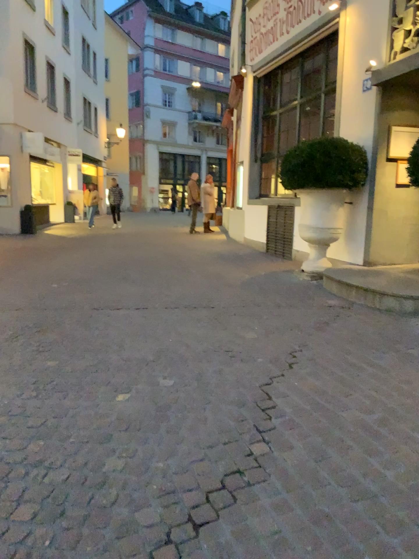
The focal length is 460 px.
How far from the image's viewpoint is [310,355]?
133 inches

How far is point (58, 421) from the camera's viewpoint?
2.64 metres

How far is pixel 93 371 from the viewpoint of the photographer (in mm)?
3301

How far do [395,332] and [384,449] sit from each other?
5.85 ft

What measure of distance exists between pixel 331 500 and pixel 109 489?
946 mm

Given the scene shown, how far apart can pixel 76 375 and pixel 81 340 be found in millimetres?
746

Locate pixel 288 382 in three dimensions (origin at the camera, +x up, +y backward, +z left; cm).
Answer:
(-69, -296, -51)

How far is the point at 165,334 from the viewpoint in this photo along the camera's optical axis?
401 centimetres

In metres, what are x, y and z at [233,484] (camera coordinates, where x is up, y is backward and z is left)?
(-0.91, -2.01, -0.11)

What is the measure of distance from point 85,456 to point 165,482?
483 mm

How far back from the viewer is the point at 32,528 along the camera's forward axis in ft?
5.95

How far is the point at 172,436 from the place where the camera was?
241 centimetres

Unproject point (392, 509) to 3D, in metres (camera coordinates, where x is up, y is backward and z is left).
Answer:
(-0.91, -1.79, -0.71)

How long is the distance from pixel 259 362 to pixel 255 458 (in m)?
1.16

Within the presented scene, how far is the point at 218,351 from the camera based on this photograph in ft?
11.7

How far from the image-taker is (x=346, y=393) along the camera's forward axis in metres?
2.78

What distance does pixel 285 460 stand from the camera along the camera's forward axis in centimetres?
215

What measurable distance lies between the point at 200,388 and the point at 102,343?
1.26 meters
